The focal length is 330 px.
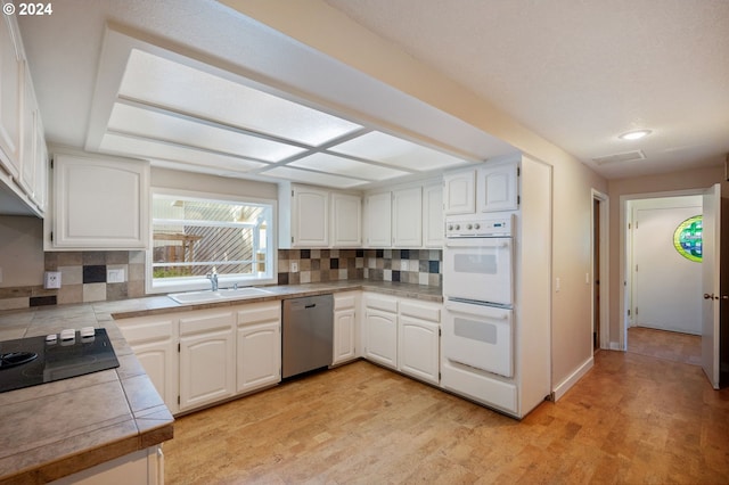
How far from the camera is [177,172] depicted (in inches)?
120

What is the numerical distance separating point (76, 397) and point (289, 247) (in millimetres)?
2609

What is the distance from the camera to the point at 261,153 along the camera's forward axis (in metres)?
2.54

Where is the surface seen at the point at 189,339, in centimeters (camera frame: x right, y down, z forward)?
(-135, 75, 253)

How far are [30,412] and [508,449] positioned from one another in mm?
2430

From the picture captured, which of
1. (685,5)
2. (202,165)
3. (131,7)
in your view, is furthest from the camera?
(202,165)

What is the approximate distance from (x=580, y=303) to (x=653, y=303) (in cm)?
303

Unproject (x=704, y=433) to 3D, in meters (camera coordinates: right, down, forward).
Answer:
(2.42, 1.36, 2.34)

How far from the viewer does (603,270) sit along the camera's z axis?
4.23 meters

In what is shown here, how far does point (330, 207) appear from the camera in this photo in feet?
12.8

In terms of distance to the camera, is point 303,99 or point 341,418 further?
point 341,418

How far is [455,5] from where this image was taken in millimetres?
1189

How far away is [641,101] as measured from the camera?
1.99 meters

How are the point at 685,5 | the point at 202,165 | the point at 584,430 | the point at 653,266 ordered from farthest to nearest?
the point at 653,266 > the point at 202,165 > the point at 584,430 > the point at 685,5

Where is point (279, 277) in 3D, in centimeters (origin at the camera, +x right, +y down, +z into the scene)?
(-97, 40, 374)

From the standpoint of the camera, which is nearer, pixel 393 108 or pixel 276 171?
pixel 393 108

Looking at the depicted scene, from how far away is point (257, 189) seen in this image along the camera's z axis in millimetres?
3600

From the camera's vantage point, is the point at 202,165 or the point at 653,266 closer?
the point at 202,165

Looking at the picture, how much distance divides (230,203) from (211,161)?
0.76 meters

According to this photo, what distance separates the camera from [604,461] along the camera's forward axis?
204 centimetres

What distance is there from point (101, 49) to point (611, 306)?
537cm

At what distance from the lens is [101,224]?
2355 millimetres

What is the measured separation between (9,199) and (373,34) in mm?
1745
